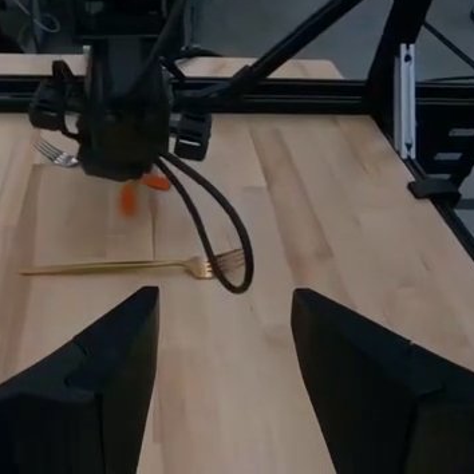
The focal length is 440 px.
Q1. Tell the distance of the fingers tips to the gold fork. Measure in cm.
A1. 32.2

